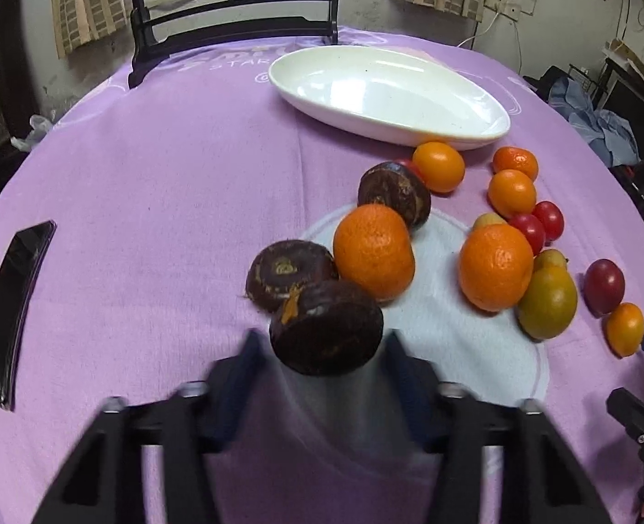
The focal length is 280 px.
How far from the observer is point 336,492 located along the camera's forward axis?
87 mm

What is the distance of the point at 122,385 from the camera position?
0.340 feet

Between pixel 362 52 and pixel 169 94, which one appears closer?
pixel 169 94

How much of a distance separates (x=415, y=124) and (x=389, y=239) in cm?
17.5

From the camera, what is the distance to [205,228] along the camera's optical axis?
0.516ft

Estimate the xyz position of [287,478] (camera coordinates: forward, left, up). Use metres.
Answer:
(0.090, 0.014, -0.089)

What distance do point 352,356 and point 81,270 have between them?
0.177 meters

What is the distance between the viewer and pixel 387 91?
0.887 feet

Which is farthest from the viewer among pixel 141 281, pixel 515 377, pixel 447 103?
pixel 447 103

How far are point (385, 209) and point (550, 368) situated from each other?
134mm

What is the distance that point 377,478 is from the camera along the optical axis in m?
0.090

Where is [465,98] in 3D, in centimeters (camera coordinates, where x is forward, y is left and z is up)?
(27.3, -17.7, 20.3)

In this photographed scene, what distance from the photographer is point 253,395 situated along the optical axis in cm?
10.9

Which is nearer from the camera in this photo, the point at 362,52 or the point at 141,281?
the point at 141,281

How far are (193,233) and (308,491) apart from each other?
0.148 metres

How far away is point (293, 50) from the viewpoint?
35.8 cm

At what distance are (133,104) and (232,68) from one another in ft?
0.469

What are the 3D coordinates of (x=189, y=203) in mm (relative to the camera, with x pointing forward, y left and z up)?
(168, 87, 39)

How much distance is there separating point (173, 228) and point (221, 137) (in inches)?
3.93

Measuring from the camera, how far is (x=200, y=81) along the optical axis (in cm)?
28.5

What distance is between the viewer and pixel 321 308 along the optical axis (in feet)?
0.300

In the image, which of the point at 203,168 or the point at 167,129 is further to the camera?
the point at 167,129

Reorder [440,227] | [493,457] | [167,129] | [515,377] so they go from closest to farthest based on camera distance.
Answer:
[493,457] < [515,377] < [440,227] < [167,129]
